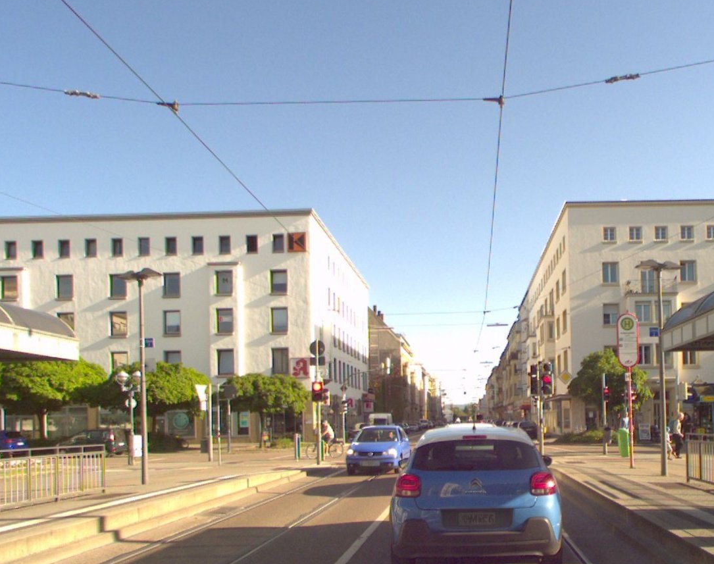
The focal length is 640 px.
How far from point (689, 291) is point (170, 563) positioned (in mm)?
48043

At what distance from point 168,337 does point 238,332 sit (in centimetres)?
557

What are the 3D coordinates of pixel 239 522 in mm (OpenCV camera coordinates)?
(-1824, 3731, 9922)

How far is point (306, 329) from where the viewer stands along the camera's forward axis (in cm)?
5104

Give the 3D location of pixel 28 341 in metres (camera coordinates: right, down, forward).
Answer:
(-4.19, 0.86, 9.21)

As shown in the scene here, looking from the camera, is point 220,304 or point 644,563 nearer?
point 644,563

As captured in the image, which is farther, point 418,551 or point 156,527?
point 156,527

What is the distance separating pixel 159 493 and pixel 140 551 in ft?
13.2

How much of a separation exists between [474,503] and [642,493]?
487cm

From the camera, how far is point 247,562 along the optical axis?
7026 mm

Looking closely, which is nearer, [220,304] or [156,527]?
[156,527]

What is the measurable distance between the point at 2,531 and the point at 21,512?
256 centimetres

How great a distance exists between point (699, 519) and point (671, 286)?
148ft

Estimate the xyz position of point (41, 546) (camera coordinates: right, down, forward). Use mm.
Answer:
(-3606, 3063, 7650)

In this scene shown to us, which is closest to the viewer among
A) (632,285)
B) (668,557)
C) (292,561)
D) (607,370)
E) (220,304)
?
(668,557)

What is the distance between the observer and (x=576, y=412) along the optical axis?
45965 mm

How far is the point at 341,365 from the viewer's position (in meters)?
61.5

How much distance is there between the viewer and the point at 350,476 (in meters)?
18.1

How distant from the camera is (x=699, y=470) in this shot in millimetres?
10291

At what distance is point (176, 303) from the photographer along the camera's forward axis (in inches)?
2094

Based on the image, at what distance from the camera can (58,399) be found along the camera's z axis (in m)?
41.2

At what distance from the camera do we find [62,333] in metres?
9.93

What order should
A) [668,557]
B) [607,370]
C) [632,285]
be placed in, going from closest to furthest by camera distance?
[668,557], [607,370], [632,285]
